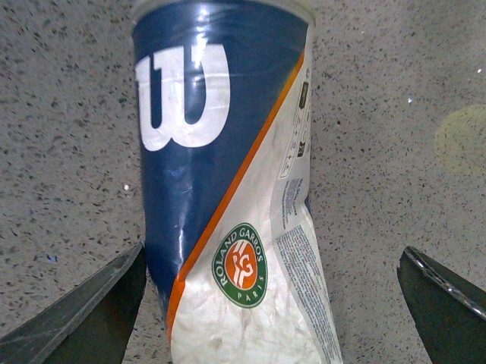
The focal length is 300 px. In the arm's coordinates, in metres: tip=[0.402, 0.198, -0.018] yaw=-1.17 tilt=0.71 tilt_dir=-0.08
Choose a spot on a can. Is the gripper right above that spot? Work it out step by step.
Can: at (223, 68)
Spot straight below the gripper: (267, 253)
Error right in the picture: about -0.022 m
Error up in the picture: about 0.053 m
Picture right, in the arm's axes = (cos(yaw), sin(yaw)) = (cos(-1.17), sin(-1.17)) = (0.390, -0.921)
Picture up, in the arm's axes = (-sin(yaw), cos(yaw)) = (0.921, 0.390)
Move = error right * picture right + error up * picture up = -0.022 * (0.390, -0.921) + 0.053 * (0.921, 0.390) = (0.040, 0.041) m
New position = tip + move = (0.402, 0.198) + (0.040, 0.041) = (0.442, 0.239) m
Distance to move = sqrt(0.040^2 + 0.041^2) = 0.057 m
Lined up (within 0.02 m)? 0.057 >= 0.02, so no
